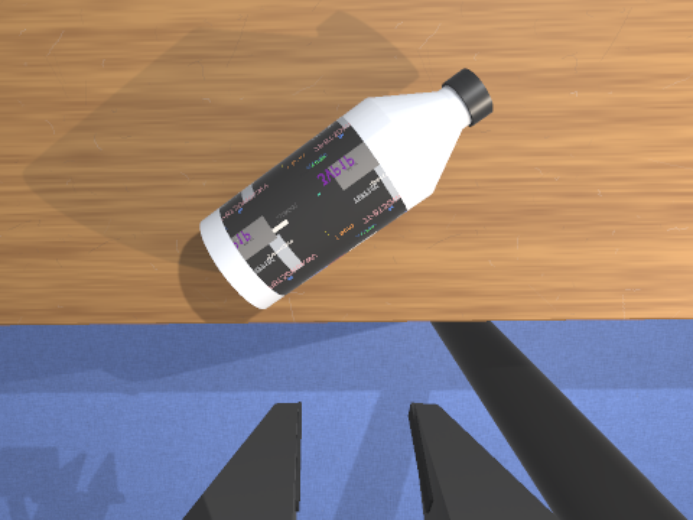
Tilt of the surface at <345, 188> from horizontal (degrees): 4
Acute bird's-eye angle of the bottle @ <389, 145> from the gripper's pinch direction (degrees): 36
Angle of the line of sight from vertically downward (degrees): 14
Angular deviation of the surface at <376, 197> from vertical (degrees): 70
